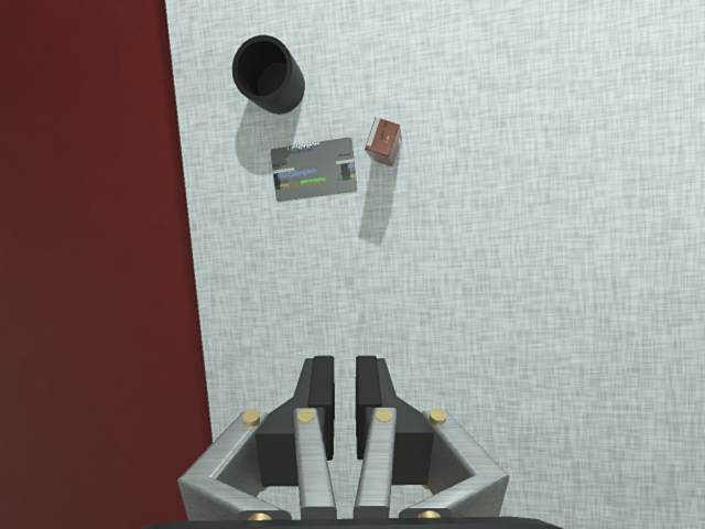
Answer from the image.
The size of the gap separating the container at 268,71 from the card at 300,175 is 3 centimeters.
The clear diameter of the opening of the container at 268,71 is 5 centimeters.
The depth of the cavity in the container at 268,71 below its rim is 4 centimeters.
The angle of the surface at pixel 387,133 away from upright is 90 degrees.
